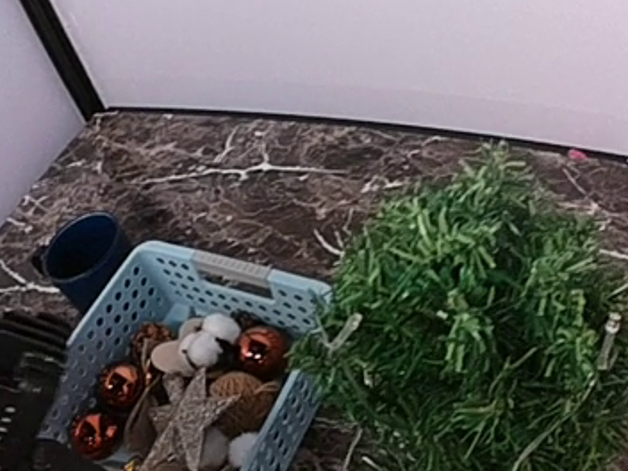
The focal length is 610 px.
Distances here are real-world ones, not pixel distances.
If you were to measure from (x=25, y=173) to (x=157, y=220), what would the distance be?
1.051 feet

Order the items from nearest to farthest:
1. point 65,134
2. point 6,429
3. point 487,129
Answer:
point 6,429
point 487,129
point 65,134

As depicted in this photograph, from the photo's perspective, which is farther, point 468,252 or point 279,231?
point 279,231

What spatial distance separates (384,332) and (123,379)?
0.341 m

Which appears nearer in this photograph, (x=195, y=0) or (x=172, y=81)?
(x=195, y=0)

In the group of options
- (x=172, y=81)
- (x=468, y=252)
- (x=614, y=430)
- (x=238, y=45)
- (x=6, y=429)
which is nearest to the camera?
(x=6, y=429)

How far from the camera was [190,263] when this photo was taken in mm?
527

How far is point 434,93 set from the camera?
0.692m

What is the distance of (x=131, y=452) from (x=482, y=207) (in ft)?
1.301

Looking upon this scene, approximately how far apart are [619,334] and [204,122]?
67.3cm

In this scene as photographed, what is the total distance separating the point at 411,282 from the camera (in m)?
0.225

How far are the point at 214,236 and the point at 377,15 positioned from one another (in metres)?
0.301

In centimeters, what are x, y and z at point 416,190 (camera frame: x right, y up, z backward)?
(10.7, 4.8, -63.7)

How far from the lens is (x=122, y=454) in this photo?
48.6 centimetres

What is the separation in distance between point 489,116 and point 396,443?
0.506m

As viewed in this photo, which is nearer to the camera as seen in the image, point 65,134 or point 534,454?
point 534,454

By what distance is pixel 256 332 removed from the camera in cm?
50.1

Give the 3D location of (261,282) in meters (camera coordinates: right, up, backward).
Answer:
(-0.043, -0.038, -0.494)

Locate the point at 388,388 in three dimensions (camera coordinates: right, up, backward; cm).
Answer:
(3.1, -6.5, -25.3)

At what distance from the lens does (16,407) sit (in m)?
0.168

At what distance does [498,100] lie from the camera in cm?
65.8

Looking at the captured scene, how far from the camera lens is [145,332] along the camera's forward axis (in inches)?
21.49

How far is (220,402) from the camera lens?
1.433 ft
